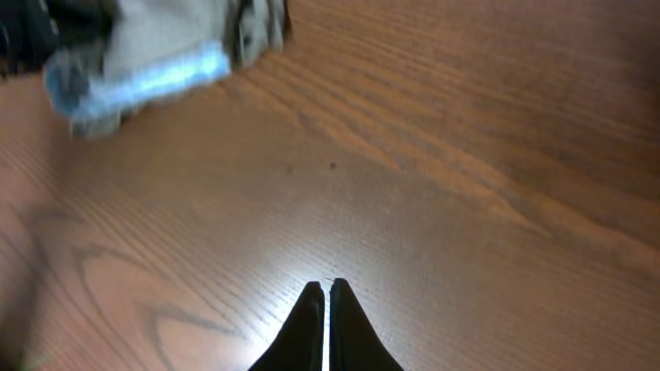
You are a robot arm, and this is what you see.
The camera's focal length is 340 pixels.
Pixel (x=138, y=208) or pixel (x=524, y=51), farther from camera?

pixel (x=138, y=208)

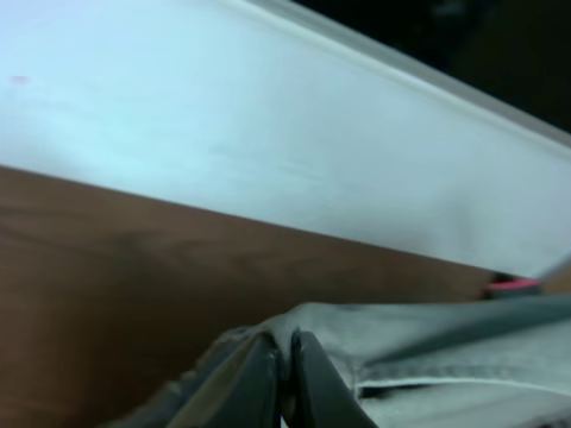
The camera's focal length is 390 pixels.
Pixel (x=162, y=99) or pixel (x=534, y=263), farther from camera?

pixel (x=534, y=263)

